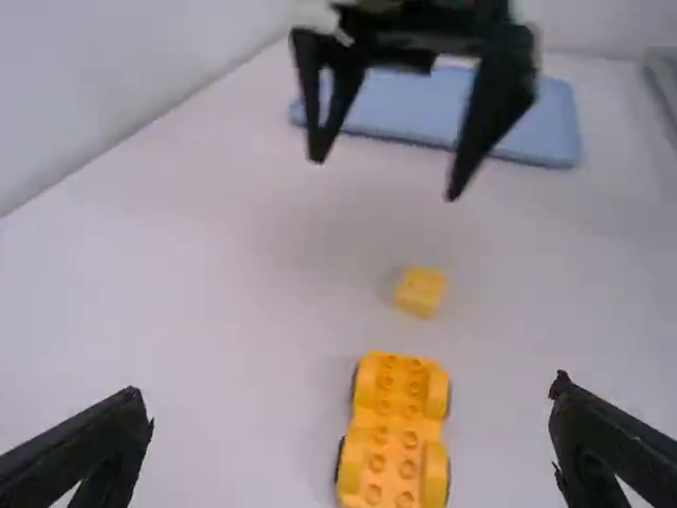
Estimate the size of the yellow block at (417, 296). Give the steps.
Real size ≈ 4.0 cm
Opposite edges: (412, 314), (428, 267)
Size in the image = √((428 − 412)² + (314 − 267)²) = 50 px
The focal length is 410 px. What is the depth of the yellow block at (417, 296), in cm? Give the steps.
Distance from the camera = focal length × real size ÷ size in the image = 410 × 4.0 ÷ 50 = 32.8 cm
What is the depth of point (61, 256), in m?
0.371
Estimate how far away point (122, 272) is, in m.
0.356
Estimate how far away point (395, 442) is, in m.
0.228
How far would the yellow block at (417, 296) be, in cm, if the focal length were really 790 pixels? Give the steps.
Distance from the camera = focal length × real size ÷ size in the image = 790 × 4.0 ÷ 50 = 63.2 cm
